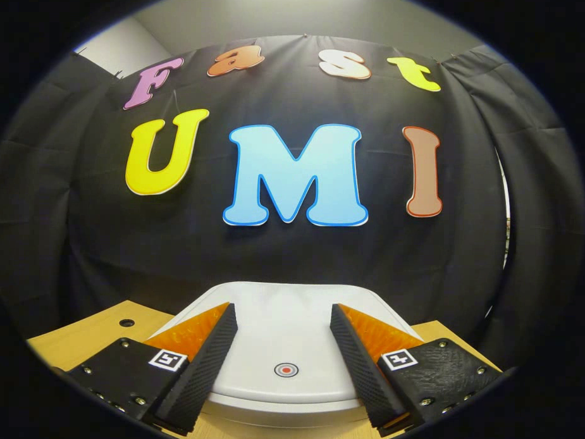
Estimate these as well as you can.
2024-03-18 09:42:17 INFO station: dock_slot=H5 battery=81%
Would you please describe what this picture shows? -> A two-jawed black and orange gripper is held over a white, smooth-topped object on a wooden table, in front of a black cloth with colourful letters spelling "Fast UMI".
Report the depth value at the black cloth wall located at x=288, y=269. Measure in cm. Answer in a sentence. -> The distance between the camera and the black cloth wall located at x=288, y=269 comes out to 47.2 cm.
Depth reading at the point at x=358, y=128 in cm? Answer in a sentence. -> From where the picture was taken, the point at x=358, y=128 is about 46.0 cm away.
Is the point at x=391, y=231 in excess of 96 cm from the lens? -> no
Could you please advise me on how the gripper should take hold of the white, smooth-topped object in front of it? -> Approach it slowly and close the jaws gently on its edge so the smooth surface doesn't slip or get scratched.
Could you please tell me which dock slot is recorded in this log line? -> H5
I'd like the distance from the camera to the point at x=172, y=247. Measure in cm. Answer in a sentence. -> The point at x=172, y=247 is at a depth of 47.6 cm.
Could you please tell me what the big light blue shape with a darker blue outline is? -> A letter M
